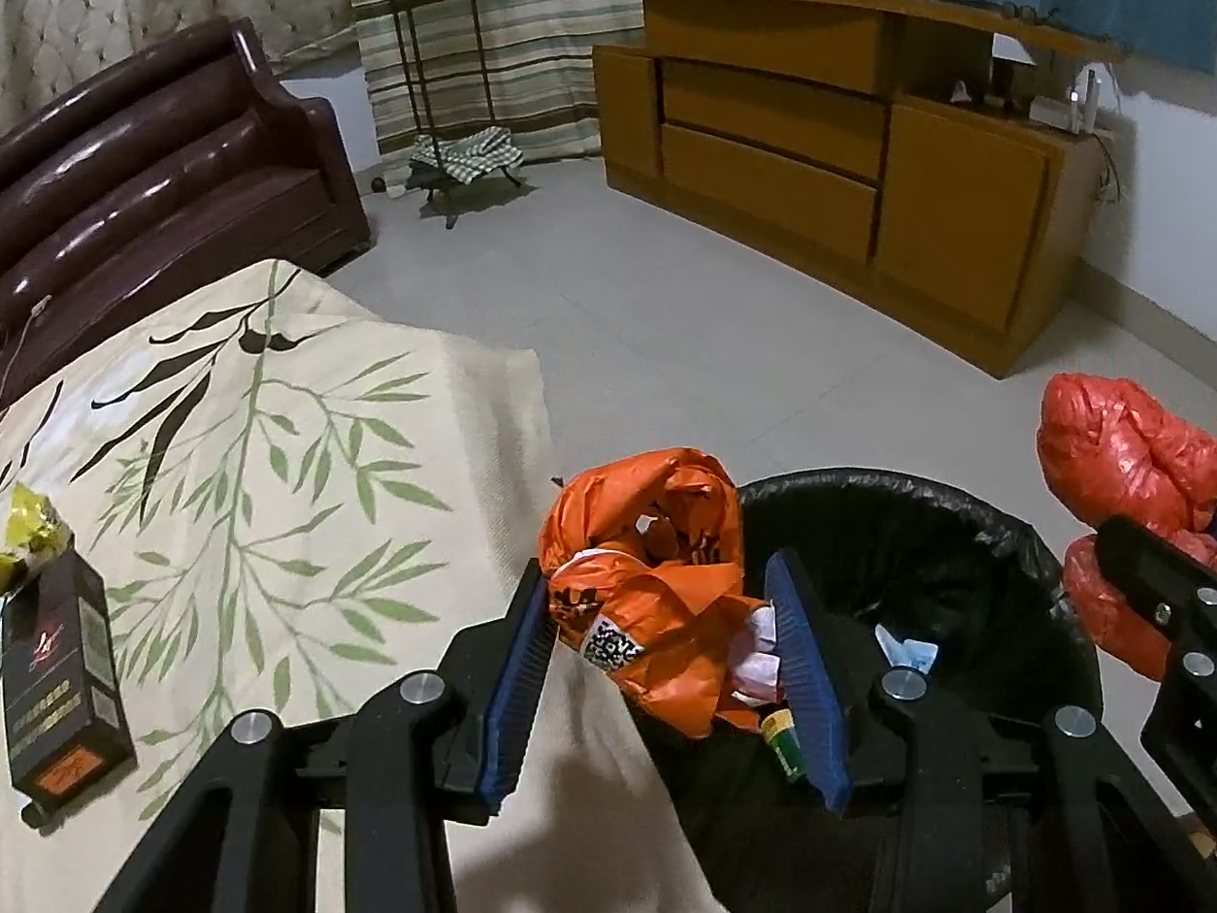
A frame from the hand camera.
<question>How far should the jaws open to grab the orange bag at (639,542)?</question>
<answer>about 3 cm</answer>
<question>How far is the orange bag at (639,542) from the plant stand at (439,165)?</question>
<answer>about 194 cm</answer>
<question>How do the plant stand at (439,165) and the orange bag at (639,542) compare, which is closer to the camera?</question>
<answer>the orange bag</answer>
